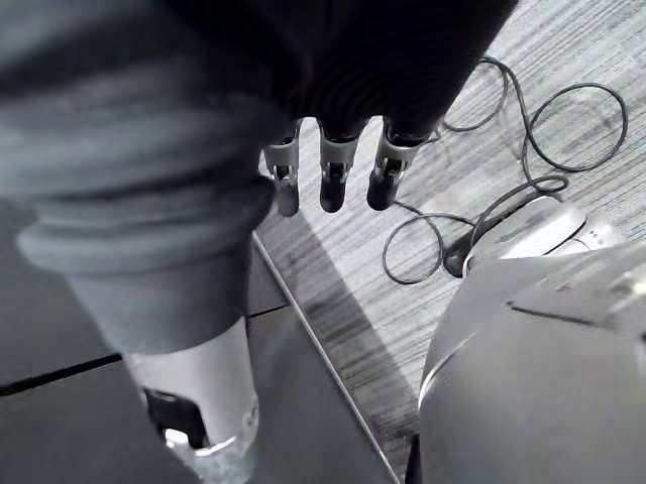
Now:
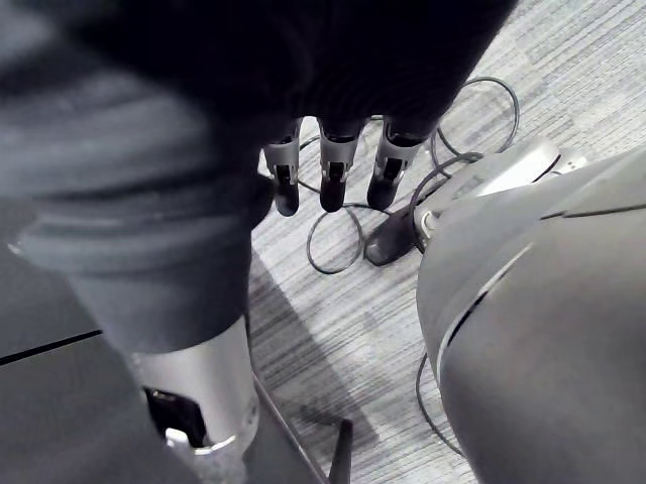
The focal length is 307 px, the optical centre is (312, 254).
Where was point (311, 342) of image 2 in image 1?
[383, 351]
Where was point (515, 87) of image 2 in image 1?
[621, 92]
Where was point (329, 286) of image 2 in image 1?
[405, 297]
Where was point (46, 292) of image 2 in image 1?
hidden
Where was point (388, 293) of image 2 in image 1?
hidden
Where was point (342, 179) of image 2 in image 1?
on the gripper
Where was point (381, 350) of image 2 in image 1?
hidden
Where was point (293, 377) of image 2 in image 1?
[364, 385]
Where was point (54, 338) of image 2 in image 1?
hidden
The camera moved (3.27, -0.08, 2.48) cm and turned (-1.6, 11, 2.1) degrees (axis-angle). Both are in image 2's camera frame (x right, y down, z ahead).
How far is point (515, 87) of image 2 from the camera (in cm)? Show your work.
Match in image 1: (621, 92)
Lens distortion: too large to triangulate
Estimated depth ≈ 49.6 cm
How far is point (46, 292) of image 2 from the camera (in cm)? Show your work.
Match in image 1: hidden, so can't triangulate
Estimated depth ≈ 24.5 cm
